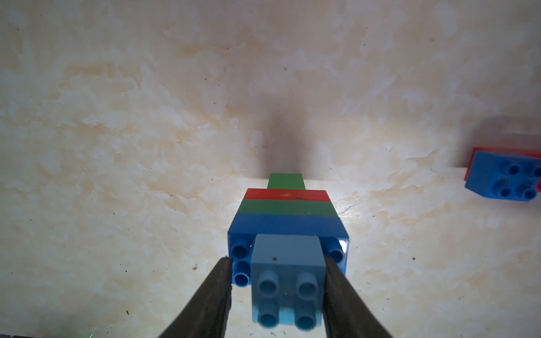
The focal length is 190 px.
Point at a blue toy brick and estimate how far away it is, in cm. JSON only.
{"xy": [288, 261], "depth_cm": 8.1}
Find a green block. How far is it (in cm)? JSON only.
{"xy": [263, 207], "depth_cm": 12.5}
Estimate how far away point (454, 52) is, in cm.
15.6
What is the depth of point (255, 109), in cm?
17.5
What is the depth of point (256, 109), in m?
0.175
